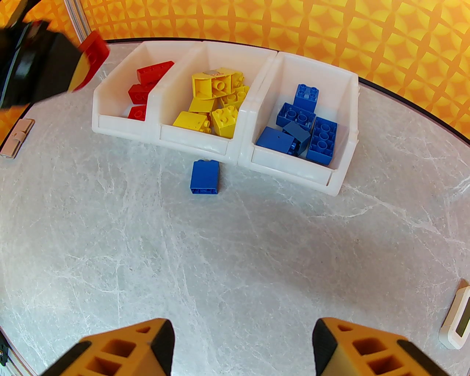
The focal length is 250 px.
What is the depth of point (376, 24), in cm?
28.8
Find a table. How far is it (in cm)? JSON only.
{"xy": [235, 249], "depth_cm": 27.1}
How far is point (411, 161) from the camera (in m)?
0.31
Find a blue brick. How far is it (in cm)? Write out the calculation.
Pixel: (204, 176)
Edges: (203, 194), (206, 160)
Apparent size = sqrt((206 - 203)**2 + (194 - 160)**2) = 34 px
True size ~ 4.2 cm
Depth = focal length * true size / apparent size = 250 * 4.2 / 34 = 30.9 cm
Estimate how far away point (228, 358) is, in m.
0.22
